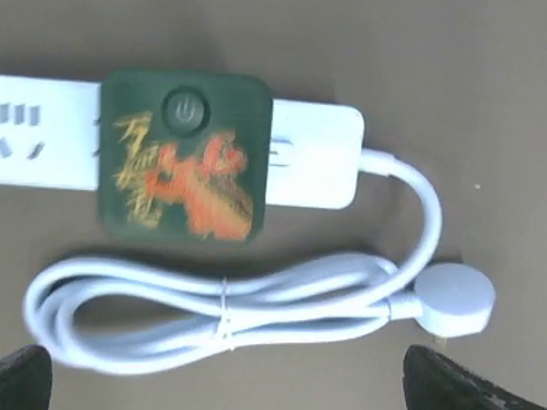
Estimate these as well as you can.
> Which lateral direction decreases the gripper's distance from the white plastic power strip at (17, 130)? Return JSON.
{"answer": "left"}
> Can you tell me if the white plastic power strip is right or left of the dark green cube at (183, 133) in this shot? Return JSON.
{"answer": "left"}
